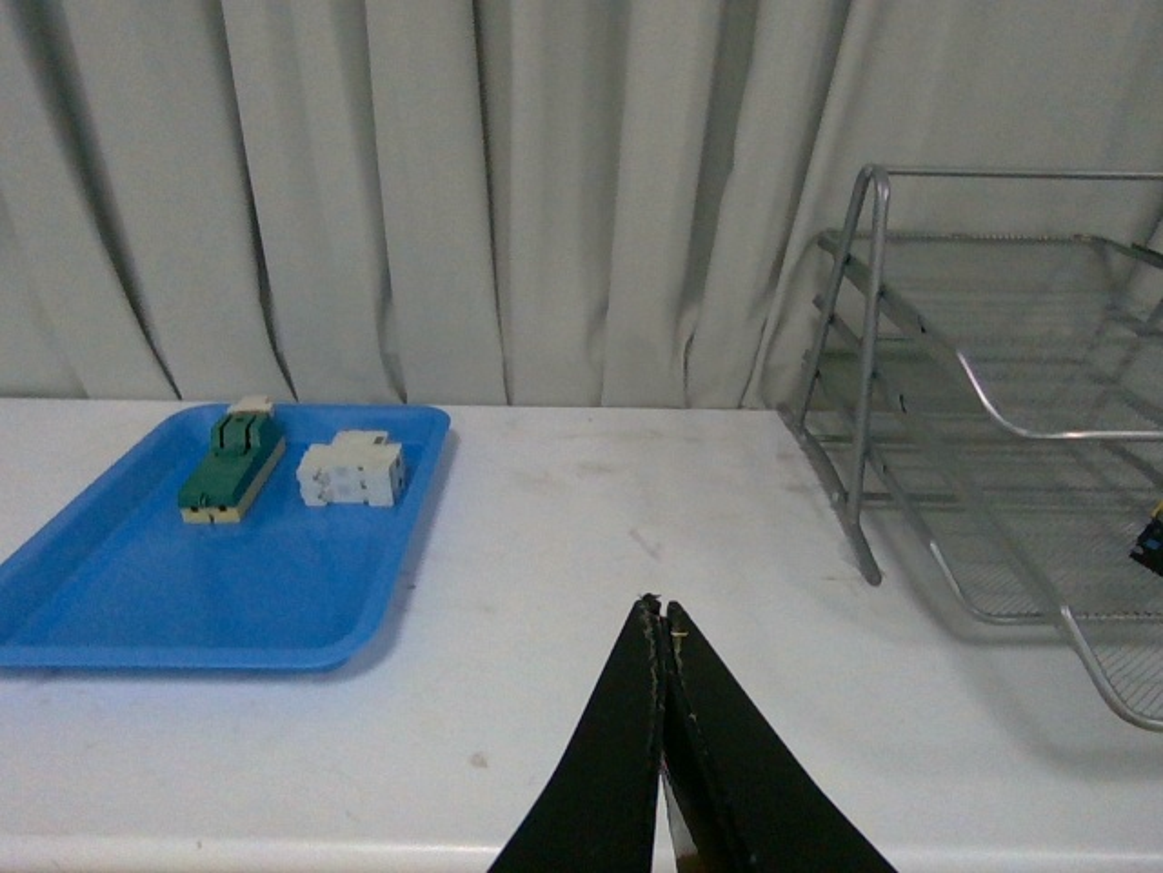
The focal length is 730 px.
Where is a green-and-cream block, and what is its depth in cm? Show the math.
Position in the image: (233, 464)
Edge pixels: (207, 450), (263, 483)
Apparent size = sqrt((263 - 207)^2 + (483 - 450)^2) = 65 px
Physical size ≈ 5.5 cm
Depth = focal length * physical size / apparent size = 730 * 5.5 / 65 = 61.8 cm
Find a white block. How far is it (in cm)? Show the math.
Position in the image: (351, 473)
Edge pixels: (298, 468), (404, 468)
Apparent size = 404 - 298 = 106 px
Physical size ≈ 8.1 cm
Depth = focal length * physical size / apparent size = 730 * 8.1 / 106 = 55.8 cm
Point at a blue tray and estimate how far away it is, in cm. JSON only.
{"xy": [111, 599], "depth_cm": 48.9}
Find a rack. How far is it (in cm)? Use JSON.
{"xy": [984, 391], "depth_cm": 39.2}
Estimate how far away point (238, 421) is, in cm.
61.5
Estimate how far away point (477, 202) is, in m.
0.614
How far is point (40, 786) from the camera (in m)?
0.367
